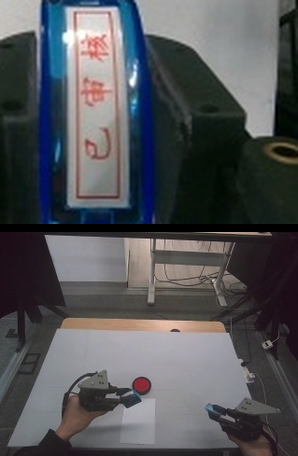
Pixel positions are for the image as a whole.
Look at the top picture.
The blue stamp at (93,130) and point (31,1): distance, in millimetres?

roughly 272 millimetres

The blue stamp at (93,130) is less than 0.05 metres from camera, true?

no

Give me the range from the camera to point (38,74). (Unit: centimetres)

roughly 10.1 centimetres

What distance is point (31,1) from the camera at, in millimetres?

roughly 349 millimetres

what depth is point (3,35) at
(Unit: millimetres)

roughly 319 millimetres

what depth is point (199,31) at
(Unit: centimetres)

roughly 37.3 centimetres

